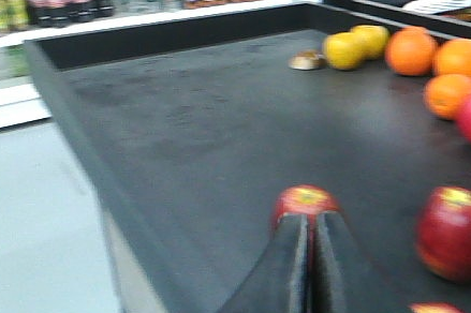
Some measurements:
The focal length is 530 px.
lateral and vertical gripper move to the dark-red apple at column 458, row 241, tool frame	right: 13.6 cm / down: 19.9 cm
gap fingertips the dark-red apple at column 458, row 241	38.4 cm
